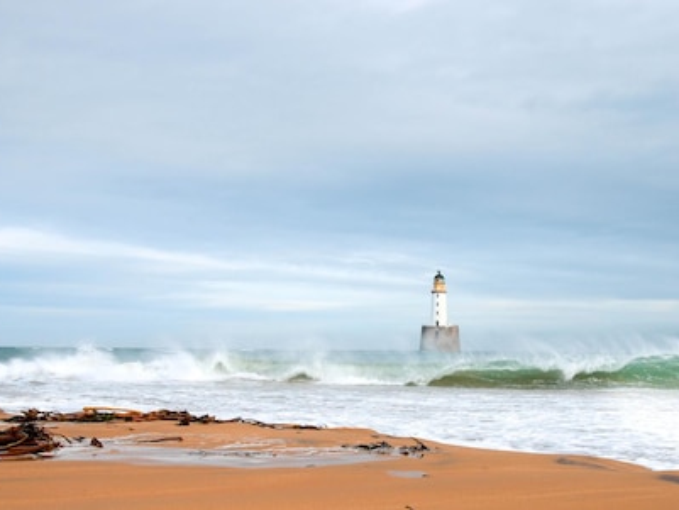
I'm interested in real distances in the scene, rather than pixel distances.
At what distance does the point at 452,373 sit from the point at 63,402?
14.2 meters

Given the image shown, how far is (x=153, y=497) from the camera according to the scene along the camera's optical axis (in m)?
4.12

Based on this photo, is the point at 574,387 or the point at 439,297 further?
the point at 439,297

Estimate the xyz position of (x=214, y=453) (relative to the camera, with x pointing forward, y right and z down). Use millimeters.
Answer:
(6050, -971, 1547)

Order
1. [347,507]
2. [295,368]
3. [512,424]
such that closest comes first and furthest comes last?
1. [347,507]
2. [512,424]
3. [295,368]

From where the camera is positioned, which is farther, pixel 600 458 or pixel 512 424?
pixel 512 424

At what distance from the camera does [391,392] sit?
16.8m

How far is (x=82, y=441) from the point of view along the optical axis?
263 inches

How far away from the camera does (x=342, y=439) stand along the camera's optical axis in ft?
22.9

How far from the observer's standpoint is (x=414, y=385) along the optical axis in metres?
21.3

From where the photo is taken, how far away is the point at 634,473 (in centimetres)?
502

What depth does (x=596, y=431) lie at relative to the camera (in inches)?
308

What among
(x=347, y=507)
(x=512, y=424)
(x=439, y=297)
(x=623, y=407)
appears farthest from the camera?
(x=439, y=297)

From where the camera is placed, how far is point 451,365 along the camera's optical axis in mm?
25988

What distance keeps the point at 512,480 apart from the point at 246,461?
1931mm

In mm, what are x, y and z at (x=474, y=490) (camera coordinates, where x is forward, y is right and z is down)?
(4340, 778, 1353)

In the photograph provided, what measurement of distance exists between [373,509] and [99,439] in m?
3.90

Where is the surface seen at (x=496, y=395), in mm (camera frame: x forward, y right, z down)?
(15095, 3151, 2817)

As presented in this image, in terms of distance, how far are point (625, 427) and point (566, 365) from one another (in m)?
16.8

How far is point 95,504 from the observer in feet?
12.9

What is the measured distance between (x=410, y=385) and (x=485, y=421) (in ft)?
40.0

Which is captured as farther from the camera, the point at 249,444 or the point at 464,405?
the point at 464,405

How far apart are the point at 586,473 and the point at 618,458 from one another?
104 cm
